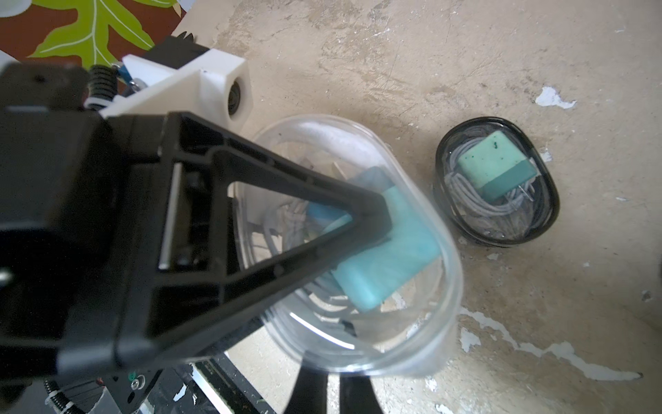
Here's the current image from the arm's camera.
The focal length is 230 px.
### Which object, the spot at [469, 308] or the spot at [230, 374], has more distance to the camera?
The spot at [230, 374]

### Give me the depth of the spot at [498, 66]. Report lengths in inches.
Roughly 9.7 inches

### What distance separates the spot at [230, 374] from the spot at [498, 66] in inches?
Roughly 16.3 inches

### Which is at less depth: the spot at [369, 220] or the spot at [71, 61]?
The spot at [369, 220]

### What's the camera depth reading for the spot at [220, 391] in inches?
Roughly 9.4 inches

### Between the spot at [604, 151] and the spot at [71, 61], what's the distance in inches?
Roughly 27.4 inches

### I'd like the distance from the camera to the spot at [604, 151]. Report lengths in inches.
Roughly 8.0 inches

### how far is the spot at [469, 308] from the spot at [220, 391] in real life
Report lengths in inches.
Roughly 10.0 inches

